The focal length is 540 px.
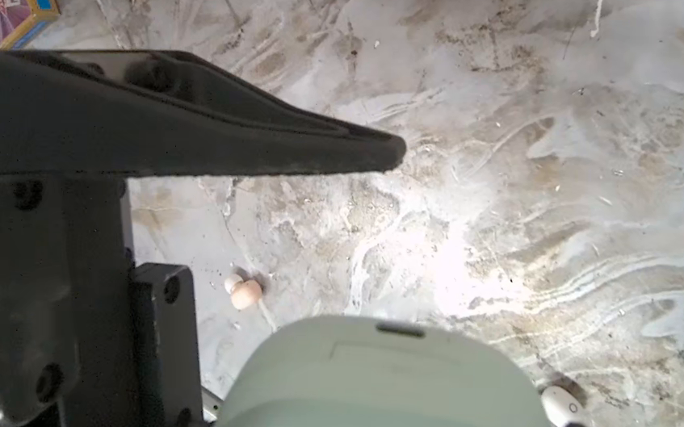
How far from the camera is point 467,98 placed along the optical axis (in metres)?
0.265

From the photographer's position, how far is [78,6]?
1.289 ft

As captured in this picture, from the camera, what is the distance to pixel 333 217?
0.327 metres

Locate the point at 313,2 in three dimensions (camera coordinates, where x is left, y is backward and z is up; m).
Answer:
(0.015, -0.295, 0.111)

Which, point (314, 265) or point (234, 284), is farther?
point (234, 284)

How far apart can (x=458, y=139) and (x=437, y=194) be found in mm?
31

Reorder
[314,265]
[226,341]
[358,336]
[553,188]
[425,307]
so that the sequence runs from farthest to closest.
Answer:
[226,341] → [314,265] → [425,307] → [553,188] → [358,336]

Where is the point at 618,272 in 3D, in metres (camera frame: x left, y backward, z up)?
(-0.131, -0.251, -0.025)

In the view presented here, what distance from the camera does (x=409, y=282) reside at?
12.24 inches

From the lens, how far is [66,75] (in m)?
0.103

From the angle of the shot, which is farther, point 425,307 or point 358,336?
point 425,307

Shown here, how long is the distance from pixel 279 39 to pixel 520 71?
0.466ft

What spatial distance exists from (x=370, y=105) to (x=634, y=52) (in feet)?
0.440

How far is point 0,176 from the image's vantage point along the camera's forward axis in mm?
107

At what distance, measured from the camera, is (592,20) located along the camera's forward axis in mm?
226

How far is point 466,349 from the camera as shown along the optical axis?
94 mm

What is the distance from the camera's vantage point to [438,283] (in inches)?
11.89

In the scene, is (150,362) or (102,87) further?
(150,362)

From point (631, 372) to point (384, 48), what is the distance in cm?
19.4

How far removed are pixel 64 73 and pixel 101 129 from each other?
12 mm

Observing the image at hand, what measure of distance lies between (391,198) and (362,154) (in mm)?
186

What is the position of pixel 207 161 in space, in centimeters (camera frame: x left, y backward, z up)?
(2.6, -11.0, 1.0)

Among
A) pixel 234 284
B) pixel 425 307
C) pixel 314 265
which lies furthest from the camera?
pixel 234 284
